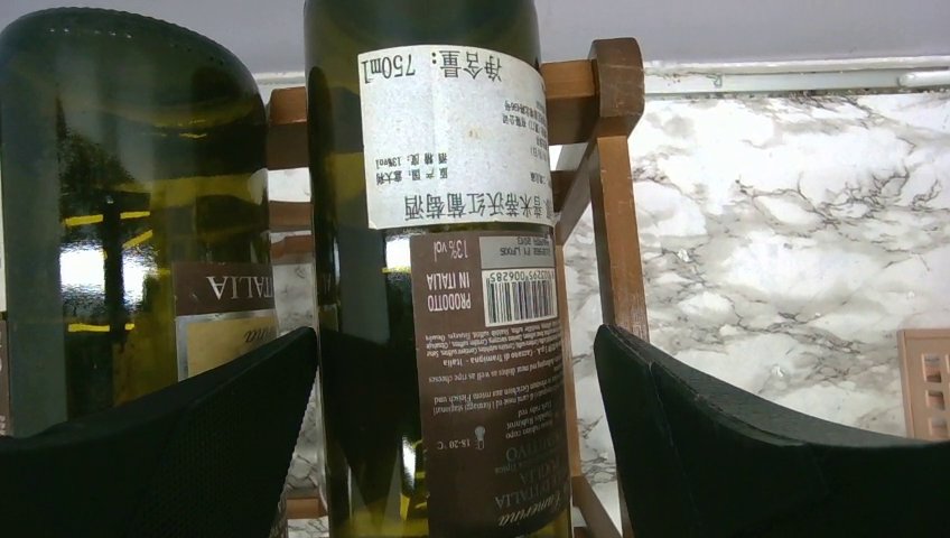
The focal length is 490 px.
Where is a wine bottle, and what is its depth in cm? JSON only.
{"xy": [444, 367], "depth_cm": 11.6}
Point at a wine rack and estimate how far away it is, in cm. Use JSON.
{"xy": [595, 84], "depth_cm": 16.7}
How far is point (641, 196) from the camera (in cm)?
43.1
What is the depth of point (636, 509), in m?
0.115
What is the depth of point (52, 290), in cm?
12.7
